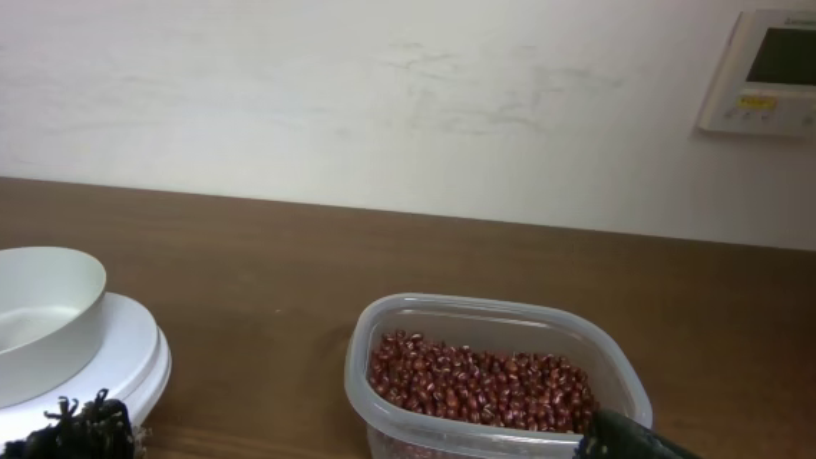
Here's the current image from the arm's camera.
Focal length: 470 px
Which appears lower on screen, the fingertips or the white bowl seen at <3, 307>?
the fingertips
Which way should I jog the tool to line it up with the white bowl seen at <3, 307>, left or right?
left
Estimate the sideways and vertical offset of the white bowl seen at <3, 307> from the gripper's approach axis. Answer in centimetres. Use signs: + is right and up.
-24.8, -9.2
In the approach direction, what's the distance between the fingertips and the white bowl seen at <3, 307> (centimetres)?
20.1
